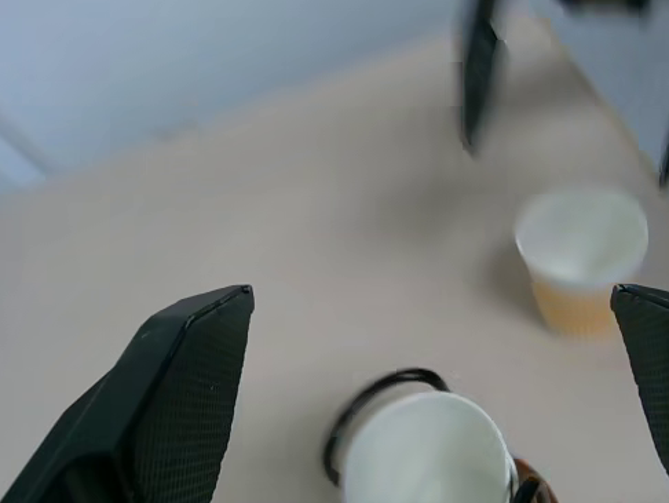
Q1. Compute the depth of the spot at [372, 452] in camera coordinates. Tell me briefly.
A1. About 10.1 inches from the camera.

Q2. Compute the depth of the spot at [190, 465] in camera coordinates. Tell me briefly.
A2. About 2.9 inches from the camera.

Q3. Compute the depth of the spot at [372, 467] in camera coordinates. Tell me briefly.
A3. About 10.2 inches from the camera.

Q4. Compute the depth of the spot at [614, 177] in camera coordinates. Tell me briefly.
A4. About 16.0 inches from the camera.

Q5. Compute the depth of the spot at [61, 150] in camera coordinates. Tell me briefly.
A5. About 33.6 inches from the camera.

